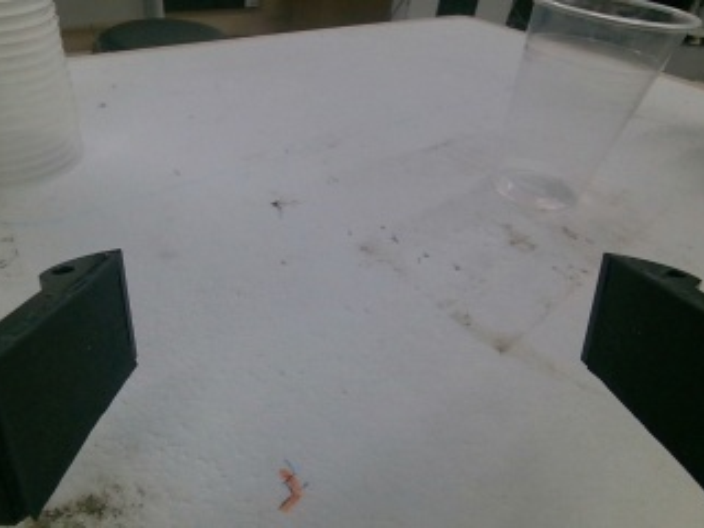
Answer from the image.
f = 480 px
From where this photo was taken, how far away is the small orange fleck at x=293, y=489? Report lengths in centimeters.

Roughly 12.5 cm.

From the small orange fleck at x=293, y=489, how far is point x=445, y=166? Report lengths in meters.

They're about 0.213 m apart.

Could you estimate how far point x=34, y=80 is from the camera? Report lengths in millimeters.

About 197 mm.

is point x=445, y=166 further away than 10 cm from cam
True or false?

True.

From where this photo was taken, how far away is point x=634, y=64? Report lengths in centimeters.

Point x=634, y=64 sits about 21.5 cm away.

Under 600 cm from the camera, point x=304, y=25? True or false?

True.

